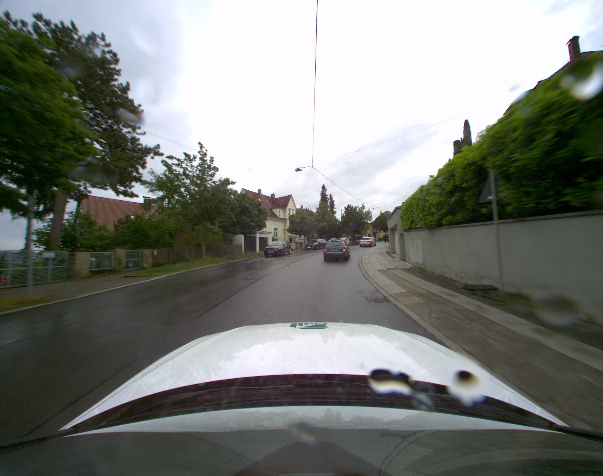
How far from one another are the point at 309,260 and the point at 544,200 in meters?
13.0

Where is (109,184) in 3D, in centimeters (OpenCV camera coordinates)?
(-1201, -313, 1383)

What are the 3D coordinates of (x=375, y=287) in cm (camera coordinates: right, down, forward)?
(217, 156, 699)

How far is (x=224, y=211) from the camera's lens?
654 inches

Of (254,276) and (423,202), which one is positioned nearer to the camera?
(423,202)

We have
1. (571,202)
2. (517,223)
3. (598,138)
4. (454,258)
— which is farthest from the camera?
(454,258)

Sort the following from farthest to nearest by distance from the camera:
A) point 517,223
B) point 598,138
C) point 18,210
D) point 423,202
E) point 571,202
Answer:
1. point 18,210
2. point 423,202
3. point 517,223
4. point 571,202
5. point 598,138

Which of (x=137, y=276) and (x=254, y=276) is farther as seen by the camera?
(x=137, y=276)

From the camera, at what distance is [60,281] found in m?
10.5

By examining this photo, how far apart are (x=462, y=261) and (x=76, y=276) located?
1615 centimetres

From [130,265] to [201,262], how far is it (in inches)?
159

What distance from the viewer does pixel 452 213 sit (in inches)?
279

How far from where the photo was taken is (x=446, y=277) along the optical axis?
7517mm

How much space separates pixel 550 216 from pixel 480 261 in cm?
212

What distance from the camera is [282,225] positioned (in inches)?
1581

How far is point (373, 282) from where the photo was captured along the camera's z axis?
777cm

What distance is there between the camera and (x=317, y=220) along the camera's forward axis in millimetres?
39522

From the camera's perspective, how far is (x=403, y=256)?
13.8m

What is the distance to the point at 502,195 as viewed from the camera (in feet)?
15.3

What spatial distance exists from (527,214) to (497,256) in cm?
105

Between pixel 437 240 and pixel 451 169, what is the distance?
278 centimetres

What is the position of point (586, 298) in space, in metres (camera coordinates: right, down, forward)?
(4.40, 0.96, 3.54)

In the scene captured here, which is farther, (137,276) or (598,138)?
(137,276)
